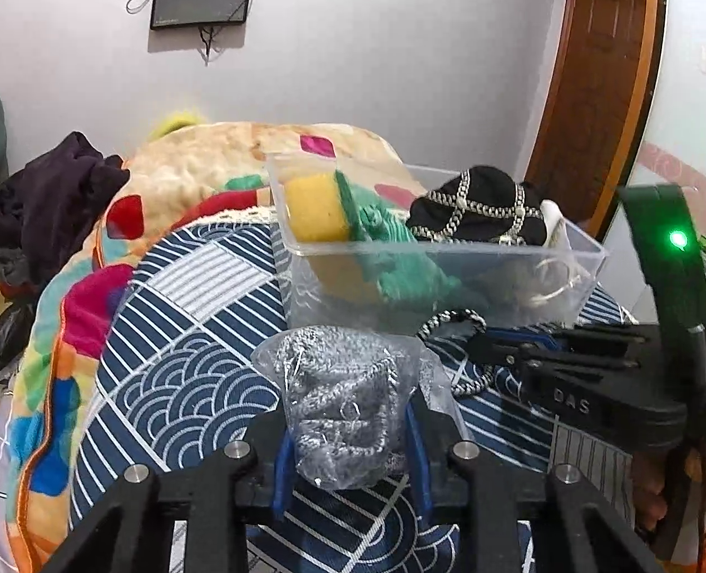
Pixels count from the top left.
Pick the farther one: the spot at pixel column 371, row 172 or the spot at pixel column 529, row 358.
spot at pixel column 371, row 172

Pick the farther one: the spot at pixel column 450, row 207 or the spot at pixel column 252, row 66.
spot at pixel column 252, row 66

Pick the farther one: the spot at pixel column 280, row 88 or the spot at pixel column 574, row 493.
spot at pixel column 280, row 88

